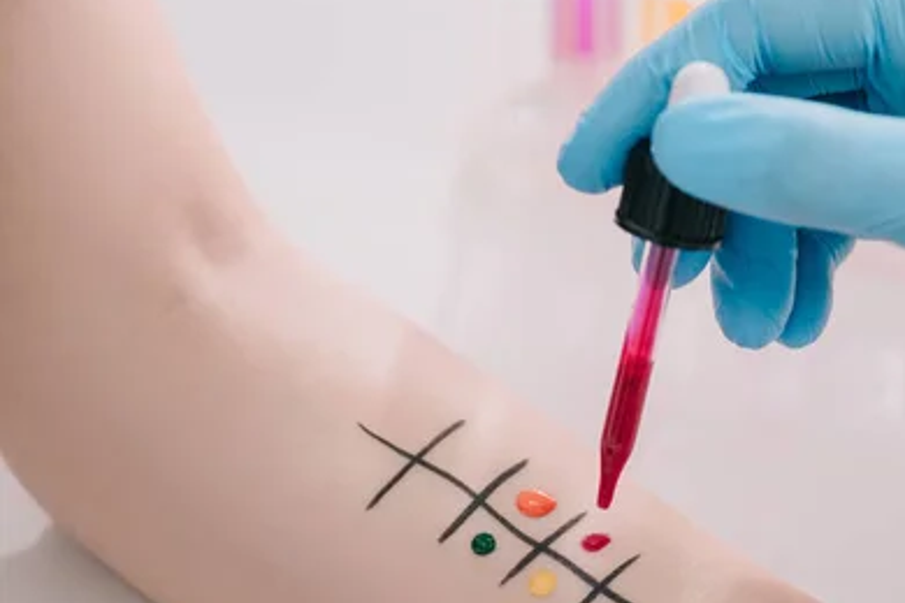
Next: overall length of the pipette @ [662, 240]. Roughly 93 mm
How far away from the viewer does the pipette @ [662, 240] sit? Roughly 505 mm
